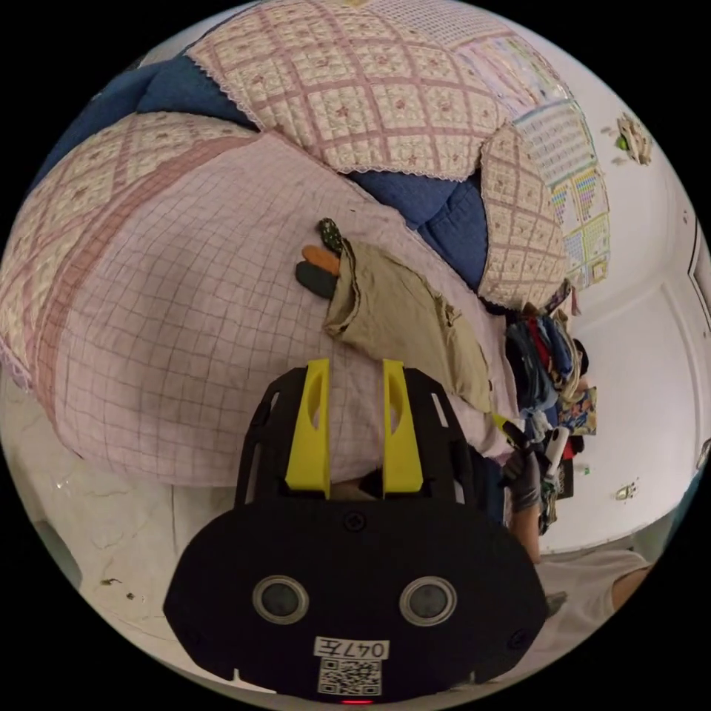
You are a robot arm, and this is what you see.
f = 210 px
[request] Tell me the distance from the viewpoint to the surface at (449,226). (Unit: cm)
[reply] The camera is 83.1cm from the surface at (449,226).
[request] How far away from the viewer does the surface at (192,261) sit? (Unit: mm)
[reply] Close to 228mm.
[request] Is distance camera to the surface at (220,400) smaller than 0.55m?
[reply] Yes
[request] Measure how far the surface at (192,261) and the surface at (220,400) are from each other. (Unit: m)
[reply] Somewhere around 0.214m.
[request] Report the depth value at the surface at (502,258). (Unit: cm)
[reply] Close to 89.2cm.
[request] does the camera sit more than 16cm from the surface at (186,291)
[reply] Yes
